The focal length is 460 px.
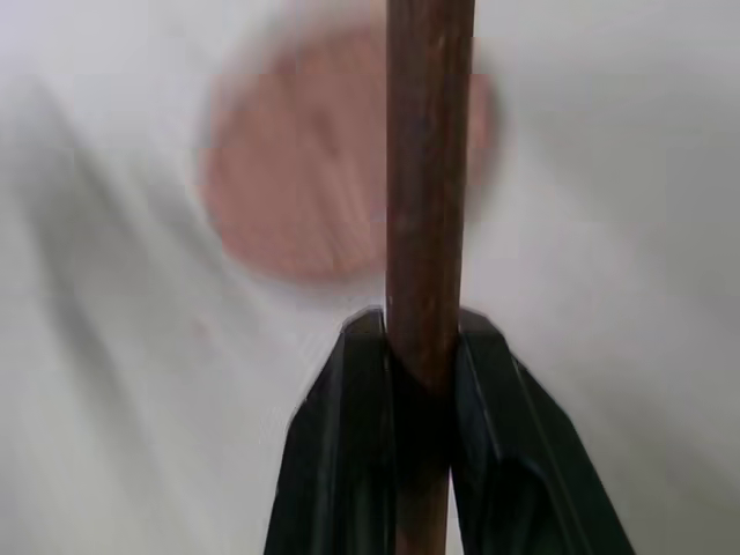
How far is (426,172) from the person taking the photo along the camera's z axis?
0.227 ft

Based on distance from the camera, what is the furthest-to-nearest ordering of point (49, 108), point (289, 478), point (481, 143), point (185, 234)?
point (49, 108) > point (185, 234) > point (481, 143) > point (289, 478)

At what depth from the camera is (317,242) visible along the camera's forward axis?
214 mm

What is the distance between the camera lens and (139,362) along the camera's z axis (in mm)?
243

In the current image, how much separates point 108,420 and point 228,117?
0.175 meters

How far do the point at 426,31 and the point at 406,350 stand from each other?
0.157 ft

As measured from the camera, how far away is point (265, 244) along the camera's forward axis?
225mm

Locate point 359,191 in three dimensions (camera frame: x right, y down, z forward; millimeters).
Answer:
(-2, -39, 209)

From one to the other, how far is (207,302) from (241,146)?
3.31 inches

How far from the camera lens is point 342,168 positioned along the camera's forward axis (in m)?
0.215

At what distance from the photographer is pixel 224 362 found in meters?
0.226

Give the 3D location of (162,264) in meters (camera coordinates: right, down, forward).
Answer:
(-0.113, -0.007, 0.254)

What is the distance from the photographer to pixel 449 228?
7.2 centimetres

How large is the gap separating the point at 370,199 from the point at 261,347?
0.289ft

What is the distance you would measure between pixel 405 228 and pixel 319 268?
143 millimetres

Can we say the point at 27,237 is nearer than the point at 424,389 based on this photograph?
No

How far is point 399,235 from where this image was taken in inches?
2.86

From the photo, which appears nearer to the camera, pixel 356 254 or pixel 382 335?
pixel 382 335

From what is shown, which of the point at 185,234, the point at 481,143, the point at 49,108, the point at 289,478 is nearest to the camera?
the point at 289,478

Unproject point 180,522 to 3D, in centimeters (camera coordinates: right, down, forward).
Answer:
(-8.6, 11.5, 21.1)

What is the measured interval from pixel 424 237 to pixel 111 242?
0.840ft

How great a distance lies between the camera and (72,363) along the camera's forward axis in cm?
25.7

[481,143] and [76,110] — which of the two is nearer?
[481,143]
